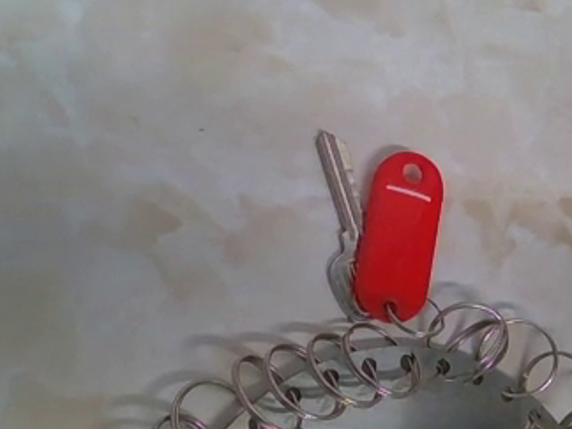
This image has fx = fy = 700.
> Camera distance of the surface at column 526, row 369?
20.3 centimetres
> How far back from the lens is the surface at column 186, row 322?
17.2 centimetres
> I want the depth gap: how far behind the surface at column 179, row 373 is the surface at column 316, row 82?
3.0 centimetres
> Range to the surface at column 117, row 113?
17.8 centimetres
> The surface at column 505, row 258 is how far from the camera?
20.8 centimetres
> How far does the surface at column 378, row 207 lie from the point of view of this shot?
19.0 centimetres
